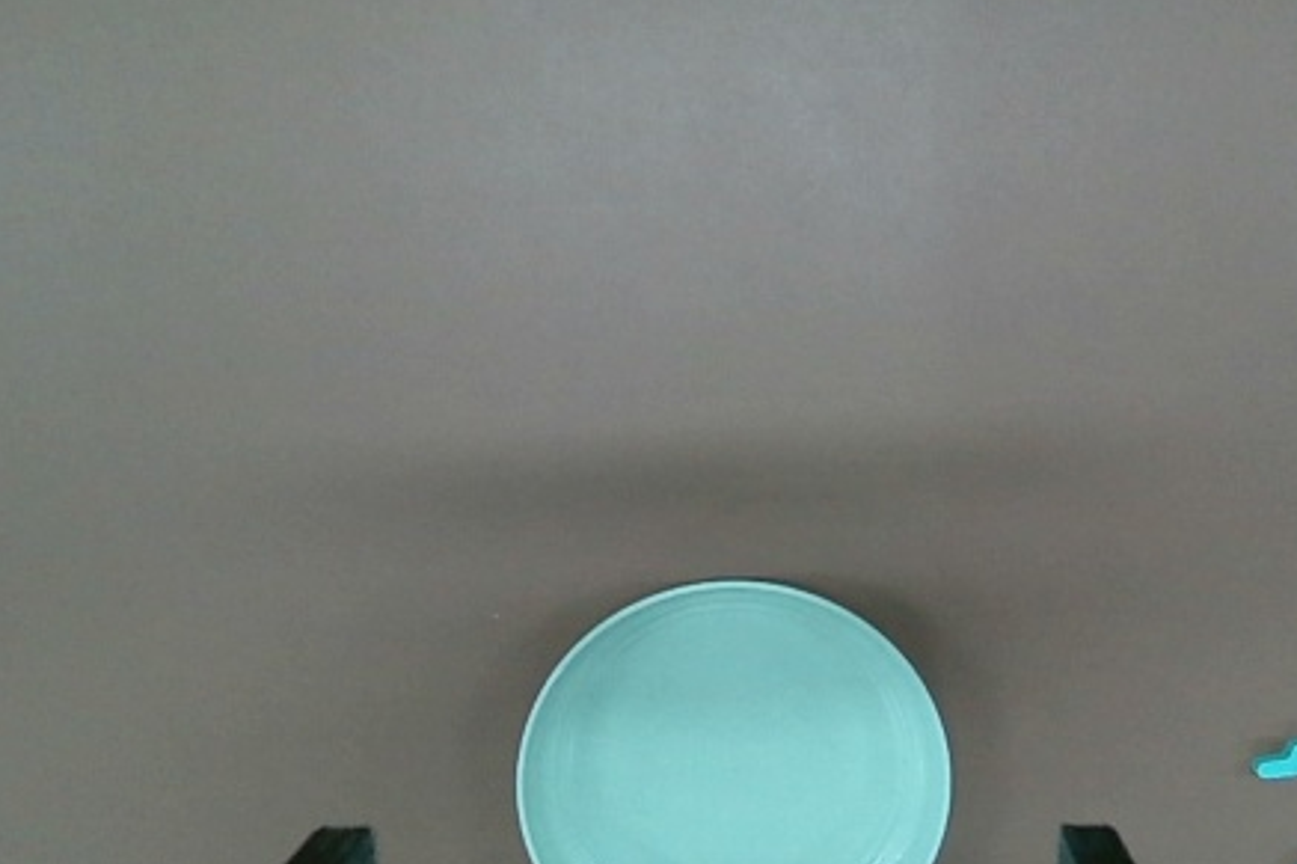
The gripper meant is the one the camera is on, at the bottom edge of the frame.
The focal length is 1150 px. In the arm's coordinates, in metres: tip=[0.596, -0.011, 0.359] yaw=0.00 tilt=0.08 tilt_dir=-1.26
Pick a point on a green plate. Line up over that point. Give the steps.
Green plate: pixel (734, 758)
Where the gripper would land: (749, 420)
Offset right in the picture ≈ -0.011 m
Offset up in the picture ≈ -0.162 m
Picture right, in the arm's axes = (cos(yaw), sin(yaw)) = (cos(0.00), sin(0.00)) = (1.000, 0.000)
Picture up, in the arm's axes = (-sin(yaw), cos(yaw)) = (0.000, 1.000)
Move = offset right · picture right + offset up · picture up = -0.011 · (1.000, 0.000) + (-0.162) · (0.000, 1.000) = (-0.011, -0.162) m
Goal = tip + move = (0.596, -0.011) + (-0.011, -0.162) = (0.585, -0.173) m
Distance to move = √((-0.011)² + (-0.162)²) = 0.162 m
Lined up already (within 0.02 m)? 0.162 ≥ 0.02, so no
